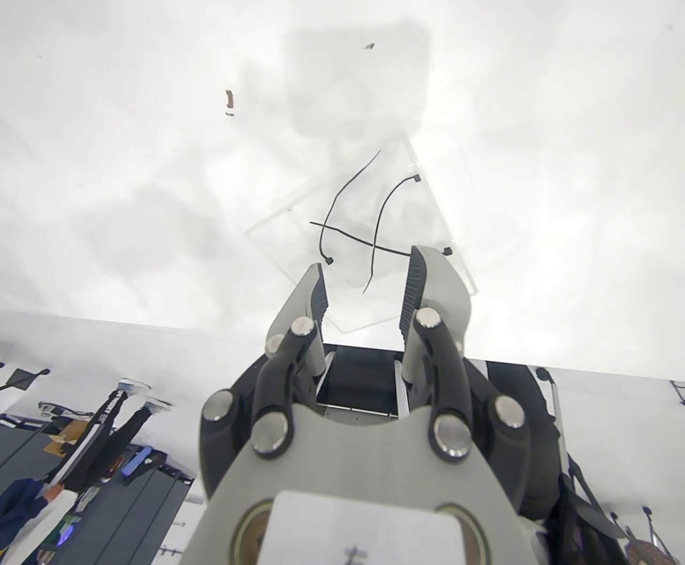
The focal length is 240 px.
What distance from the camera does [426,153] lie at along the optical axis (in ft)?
0.428

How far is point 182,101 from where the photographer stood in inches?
5.14

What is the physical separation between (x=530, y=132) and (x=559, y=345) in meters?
0.186

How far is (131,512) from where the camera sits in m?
3.216

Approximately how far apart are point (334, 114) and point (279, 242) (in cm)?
9.6

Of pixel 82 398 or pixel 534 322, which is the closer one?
pixel 534 322

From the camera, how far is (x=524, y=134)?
0.120 meters

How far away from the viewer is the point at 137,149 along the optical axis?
0.150 m

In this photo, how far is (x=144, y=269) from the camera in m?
0.216

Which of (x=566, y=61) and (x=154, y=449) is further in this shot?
(x=154, y=449)

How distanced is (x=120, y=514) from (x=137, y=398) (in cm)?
237.0

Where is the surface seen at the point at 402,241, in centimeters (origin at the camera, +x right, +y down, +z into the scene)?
(2.7, -1.6, 16.6)

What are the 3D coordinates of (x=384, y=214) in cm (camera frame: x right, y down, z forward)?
(1.4, -3.2, 15.5)

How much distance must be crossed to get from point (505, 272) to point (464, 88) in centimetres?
11.9

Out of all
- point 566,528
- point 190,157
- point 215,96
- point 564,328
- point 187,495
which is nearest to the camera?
point 215,96

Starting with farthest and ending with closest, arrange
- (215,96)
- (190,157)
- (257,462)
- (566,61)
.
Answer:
(190,157) > (215,96) > (566,61) > (257,462)

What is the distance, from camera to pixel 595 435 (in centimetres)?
163.4

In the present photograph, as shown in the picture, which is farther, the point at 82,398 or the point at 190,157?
the point at 82,398

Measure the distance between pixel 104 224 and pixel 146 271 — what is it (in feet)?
0.157

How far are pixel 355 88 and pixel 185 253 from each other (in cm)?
18.4

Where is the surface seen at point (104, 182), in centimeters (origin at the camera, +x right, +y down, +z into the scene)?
(-18.1, -5.8, 16.7)

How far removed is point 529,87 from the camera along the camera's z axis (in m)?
0.109

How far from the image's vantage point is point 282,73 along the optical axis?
0.384 feet
